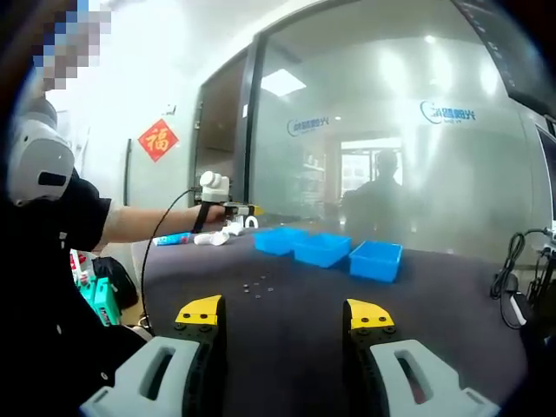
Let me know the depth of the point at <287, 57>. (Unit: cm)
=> 83.0 centimeters or so.
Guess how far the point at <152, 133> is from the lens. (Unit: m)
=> Around 1.303 meters.
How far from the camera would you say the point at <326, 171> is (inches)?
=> It's about 30.5 inches away.
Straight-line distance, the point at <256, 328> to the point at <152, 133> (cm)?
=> 192.2 centimeters
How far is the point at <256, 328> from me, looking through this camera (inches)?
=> Maybe 8.6 inches.
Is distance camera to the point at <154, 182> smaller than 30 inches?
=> no
